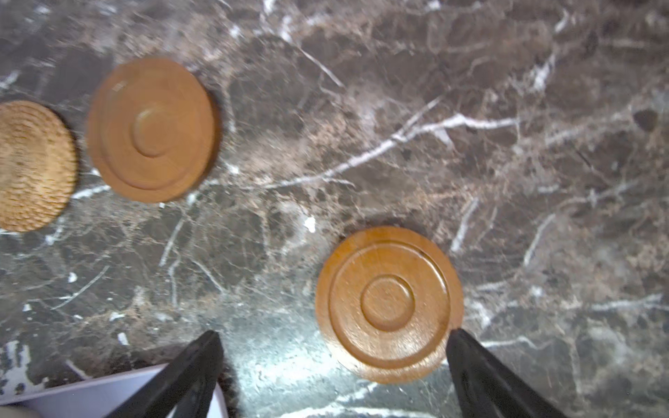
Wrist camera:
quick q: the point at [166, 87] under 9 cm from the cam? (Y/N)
N

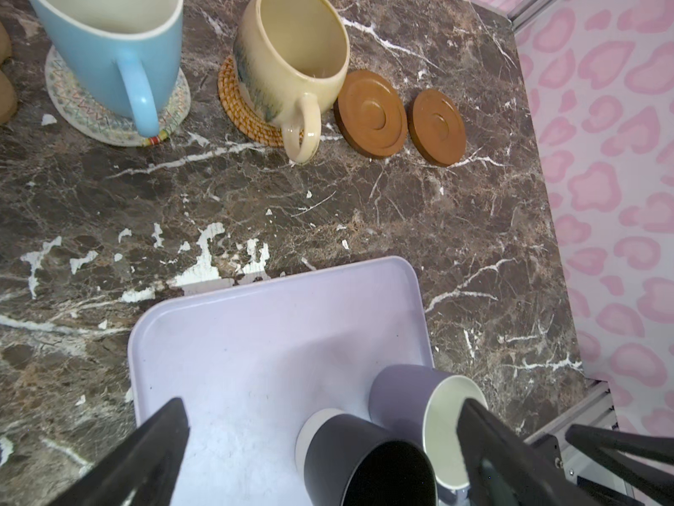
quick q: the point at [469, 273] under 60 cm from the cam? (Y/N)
Y

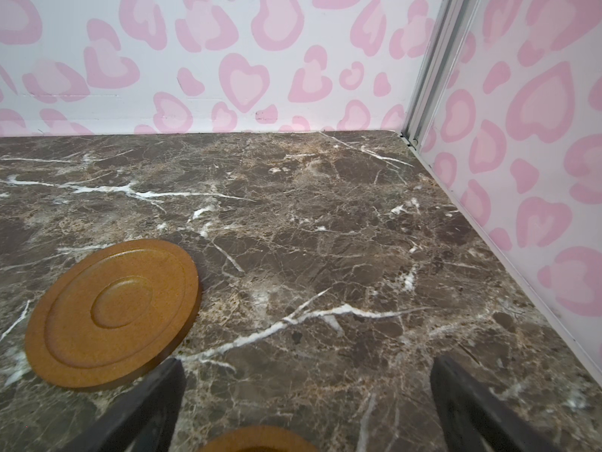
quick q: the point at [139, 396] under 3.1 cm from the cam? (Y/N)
N

